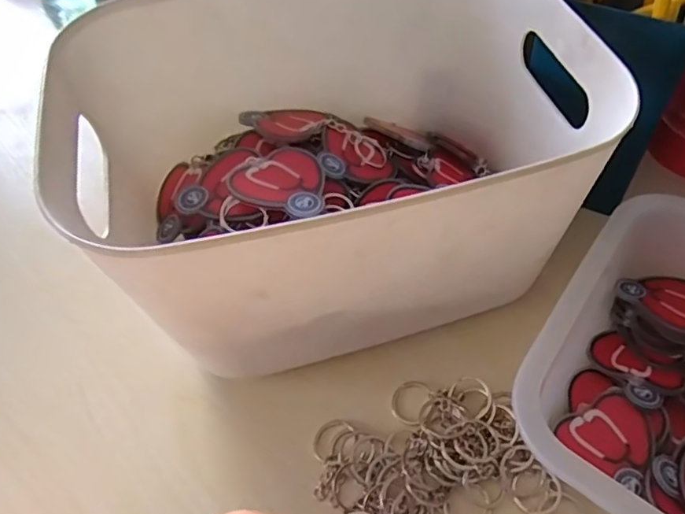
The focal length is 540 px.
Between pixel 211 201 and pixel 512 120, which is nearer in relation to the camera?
pixel 211 201

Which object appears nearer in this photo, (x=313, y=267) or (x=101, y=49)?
(x=313, y=267)

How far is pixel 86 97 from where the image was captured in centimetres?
29.8

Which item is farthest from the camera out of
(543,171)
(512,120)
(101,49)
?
(512,120)

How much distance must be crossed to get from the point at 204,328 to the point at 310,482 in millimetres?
101

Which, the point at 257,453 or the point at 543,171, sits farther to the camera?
the point at 257,453

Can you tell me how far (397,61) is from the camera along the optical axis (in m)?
0.363

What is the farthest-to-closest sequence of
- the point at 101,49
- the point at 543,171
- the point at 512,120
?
the point at 512,120 → the point at 101,49 → the point at 543,171

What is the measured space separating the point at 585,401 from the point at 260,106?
26.8cm

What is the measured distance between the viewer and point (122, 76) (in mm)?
310

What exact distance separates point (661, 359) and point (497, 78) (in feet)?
0.640

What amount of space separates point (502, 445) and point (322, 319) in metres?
0.116

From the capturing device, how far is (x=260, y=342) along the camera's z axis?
279 millimetres

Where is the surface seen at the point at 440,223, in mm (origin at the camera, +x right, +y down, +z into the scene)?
(40, -14, 219)

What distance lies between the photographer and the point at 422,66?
0.364 meters

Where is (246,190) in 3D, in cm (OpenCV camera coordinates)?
(-4.9, -3.5, 29.0)

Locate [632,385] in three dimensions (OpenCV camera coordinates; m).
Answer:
(0.157, 0.070, 0.281)

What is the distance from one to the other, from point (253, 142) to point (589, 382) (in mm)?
243

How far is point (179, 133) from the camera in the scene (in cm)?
35.0

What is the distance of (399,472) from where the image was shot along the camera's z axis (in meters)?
0.281

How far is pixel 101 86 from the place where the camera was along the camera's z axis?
11.95 inches

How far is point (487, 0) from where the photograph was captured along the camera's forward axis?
0.314 meters

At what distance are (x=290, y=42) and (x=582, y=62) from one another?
0.570 ft
